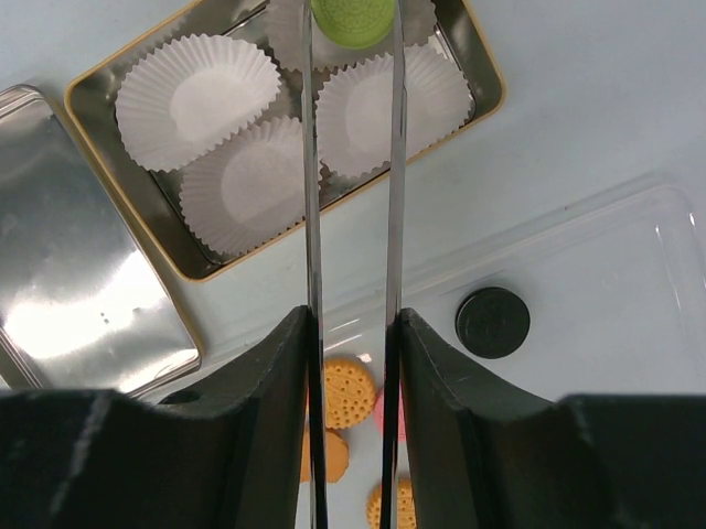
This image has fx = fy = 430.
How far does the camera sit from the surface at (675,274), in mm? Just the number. 282
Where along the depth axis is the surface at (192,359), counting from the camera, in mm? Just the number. 281
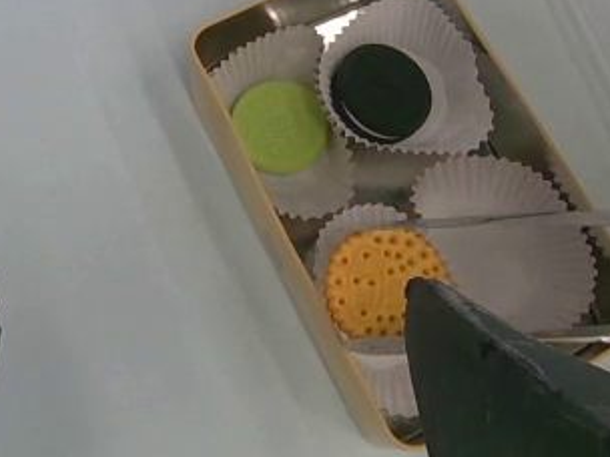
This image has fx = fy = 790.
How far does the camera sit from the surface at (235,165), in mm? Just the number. 338
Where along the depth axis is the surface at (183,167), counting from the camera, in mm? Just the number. 357
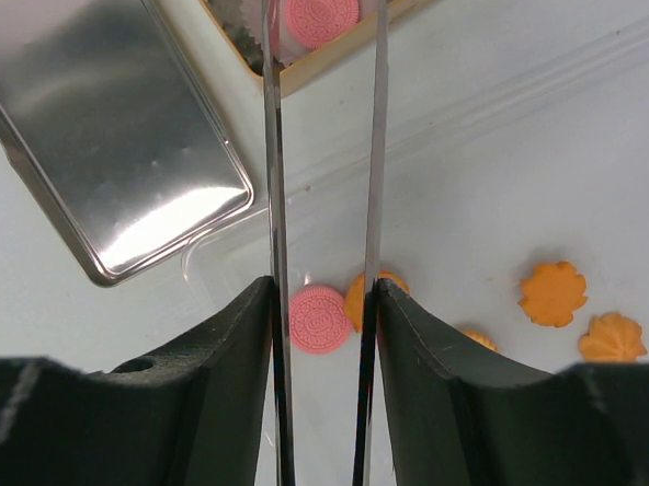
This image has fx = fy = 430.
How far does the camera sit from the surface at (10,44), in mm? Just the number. 256
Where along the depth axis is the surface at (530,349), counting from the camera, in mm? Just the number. 288
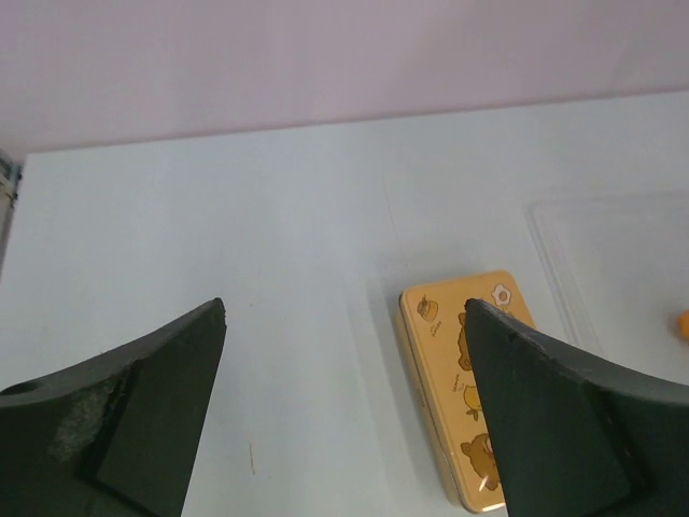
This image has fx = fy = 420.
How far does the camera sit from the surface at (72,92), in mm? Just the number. 442
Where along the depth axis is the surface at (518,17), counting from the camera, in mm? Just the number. 466
